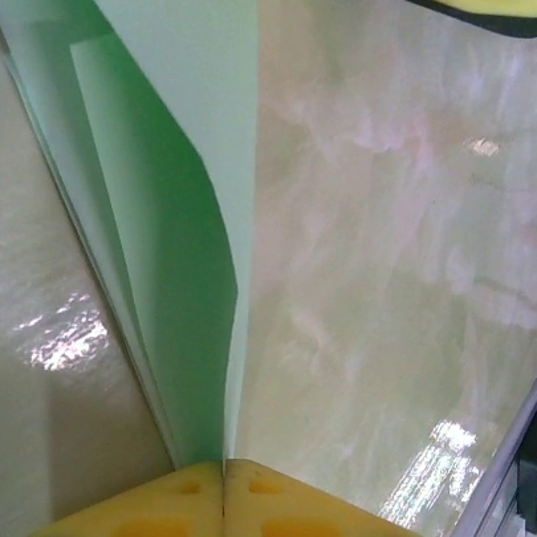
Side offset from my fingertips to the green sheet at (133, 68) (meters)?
0.012 to the left
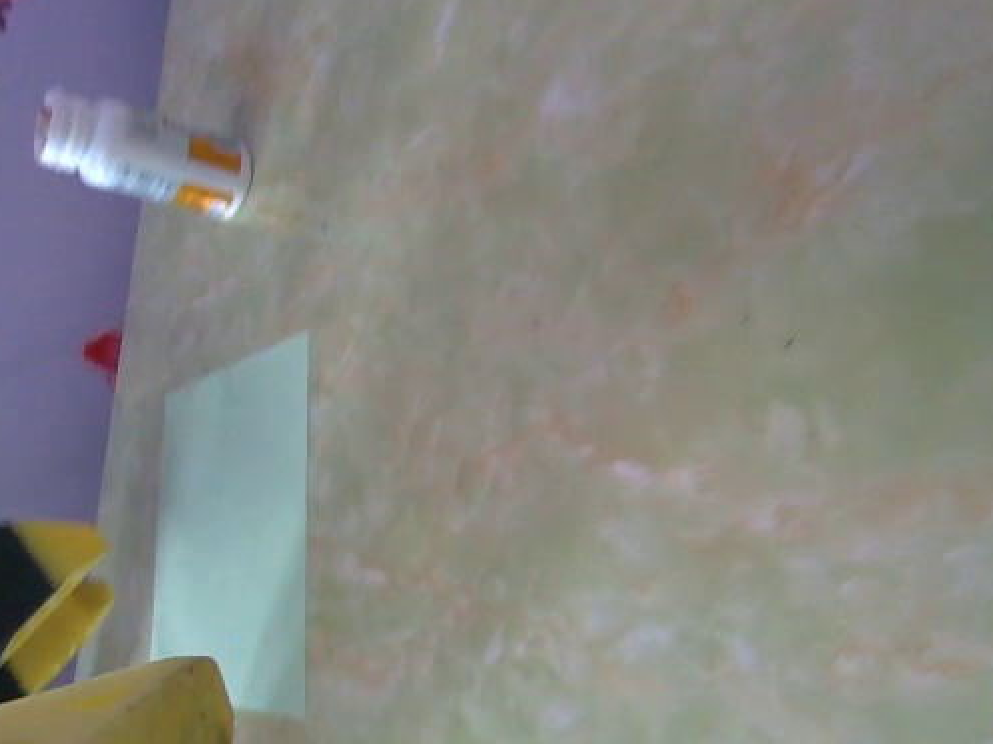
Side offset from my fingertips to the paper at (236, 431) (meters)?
0.218 to the left
